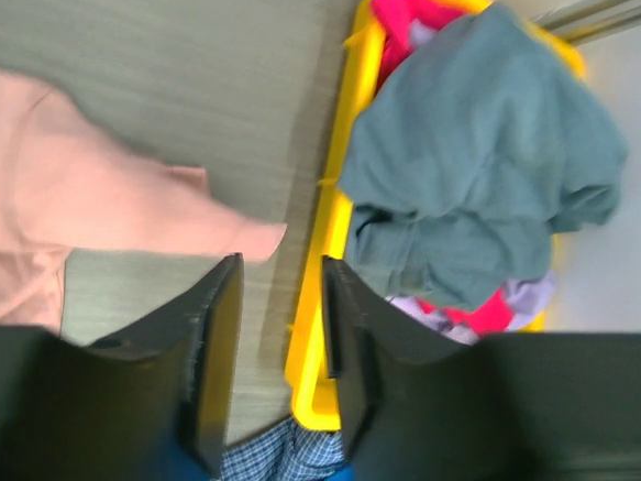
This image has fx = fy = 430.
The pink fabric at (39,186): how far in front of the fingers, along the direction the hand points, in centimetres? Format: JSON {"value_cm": 11.7}
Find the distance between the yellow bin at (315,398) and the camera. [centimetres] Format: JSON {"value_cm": 32.9}
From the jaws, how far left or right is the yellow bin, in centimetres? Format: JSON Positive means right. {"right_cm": 2.1}
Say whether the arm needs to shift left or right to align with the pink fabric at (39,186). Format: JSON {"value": "left"}
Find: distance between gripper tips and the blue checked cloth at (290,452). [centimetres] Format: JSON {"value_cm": 25.9}
